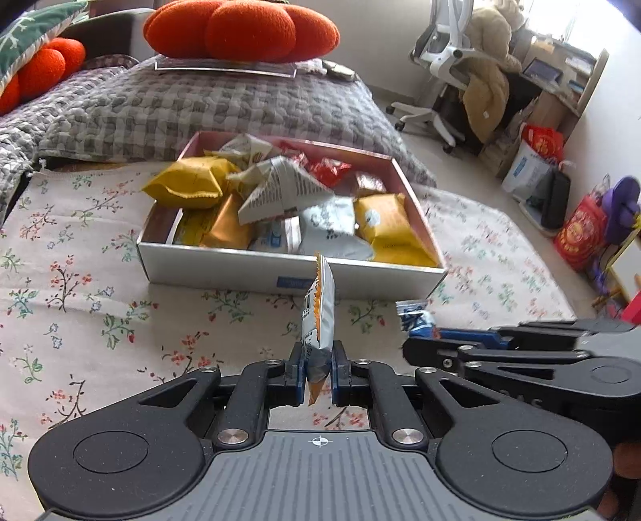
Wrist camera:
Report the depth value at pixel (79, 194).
Approximately 0.251m.
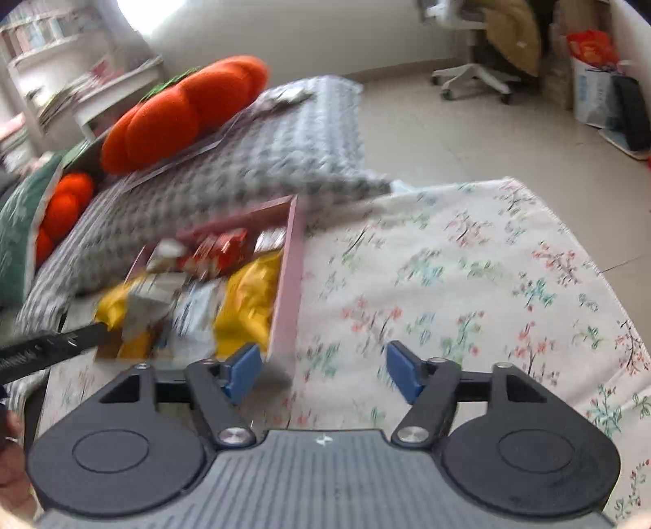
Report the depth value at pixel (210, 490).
Approximately 0.040m.
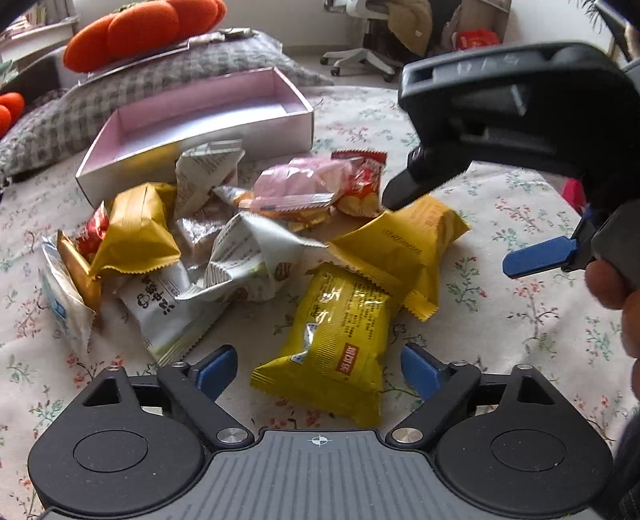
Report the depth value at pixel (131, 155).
Approximately 0.224m.
